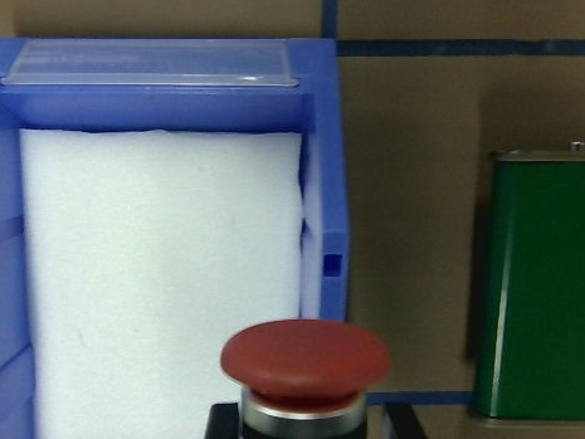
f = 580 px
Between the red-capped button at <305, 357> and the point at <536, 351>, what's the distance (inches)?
About 9.7 inches, straight-line.
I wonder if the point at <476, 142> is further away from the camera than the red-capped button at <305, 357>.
yep
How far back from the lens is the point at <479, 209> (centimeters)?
Looks like 39.2 centimeters.
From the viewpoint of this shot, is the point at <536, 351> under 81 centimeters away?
yep
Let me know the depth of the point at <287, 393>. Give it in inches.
Maybe 5.4 inches.
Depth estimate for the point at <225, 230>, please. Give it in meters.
It's about 0.344 meters away.
